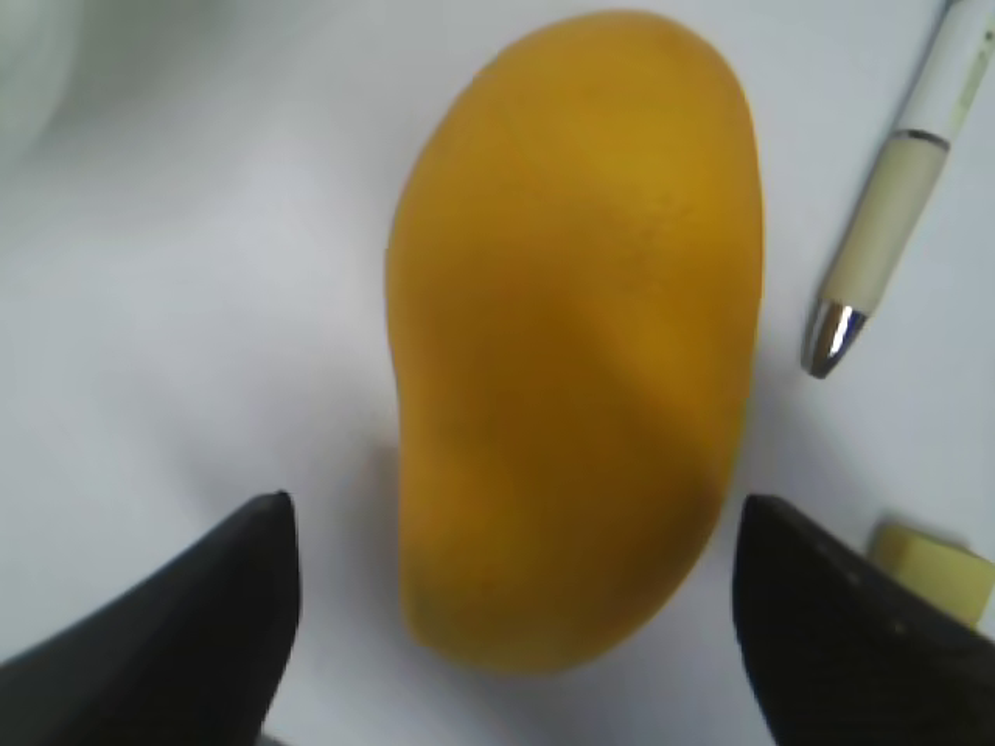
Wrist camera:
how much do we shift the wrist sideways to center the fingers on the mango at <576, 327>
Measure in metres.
right: 0.009
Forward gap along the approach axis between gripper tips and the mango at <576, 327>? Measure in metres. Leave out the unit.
0.008
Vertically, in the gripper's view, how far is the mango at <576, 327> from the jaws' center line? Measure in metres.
up: 0.038
